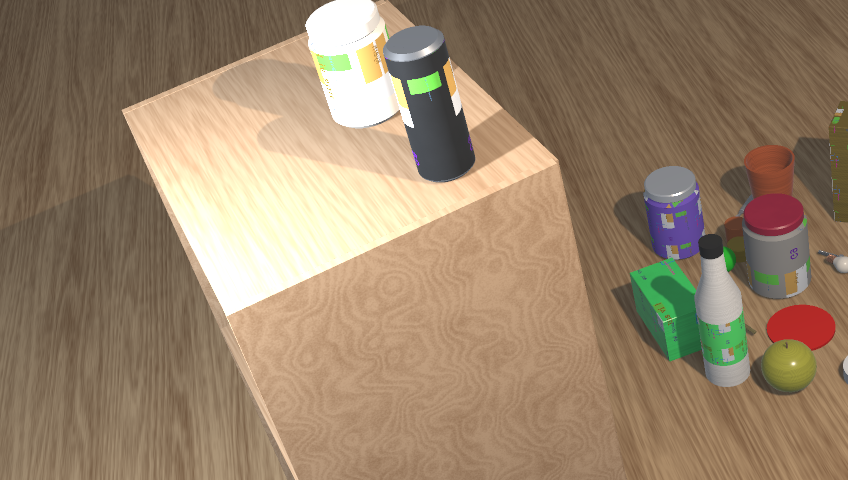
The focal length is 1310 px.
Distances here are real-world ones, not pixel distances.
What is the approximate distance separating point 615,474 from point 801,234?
1.946 ft

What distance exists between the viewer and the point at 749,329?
1.828 m

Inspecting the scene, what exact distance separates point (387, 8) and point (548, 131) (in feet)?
3.077

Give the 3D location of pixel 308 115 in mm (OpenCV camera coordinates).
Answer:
(-116, -125, 1312)

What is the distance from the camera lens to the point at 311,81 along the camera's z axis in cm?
136.5

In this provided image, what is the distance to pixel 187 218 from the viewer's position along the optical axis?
1.218m

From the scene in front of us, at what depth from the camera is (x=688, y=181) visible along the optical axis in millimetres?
1934

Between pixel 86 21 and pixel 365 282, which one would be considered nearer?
pixel 365 282

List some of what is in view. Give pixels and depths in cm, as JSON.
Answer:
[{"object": "can", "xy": [429, 103], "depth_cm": 110.9}]

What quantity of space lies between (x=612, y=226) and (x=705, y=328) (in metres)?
0.408

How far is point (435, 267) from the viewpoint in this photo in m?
1.149

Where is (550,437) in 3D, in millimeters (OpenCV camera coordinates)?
(127, 198, 1316)

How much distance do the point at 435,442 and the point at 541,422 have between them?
0.378 ft

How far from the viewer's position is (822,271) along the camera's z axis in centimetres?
190.1

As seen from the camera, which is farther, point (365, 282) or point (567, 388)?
point (567, 388)

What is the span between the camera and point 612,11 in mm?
2631

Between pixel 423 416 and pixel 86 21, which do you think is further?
pixel 86 21

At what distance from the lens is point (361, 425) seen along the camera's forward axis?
1.207 m
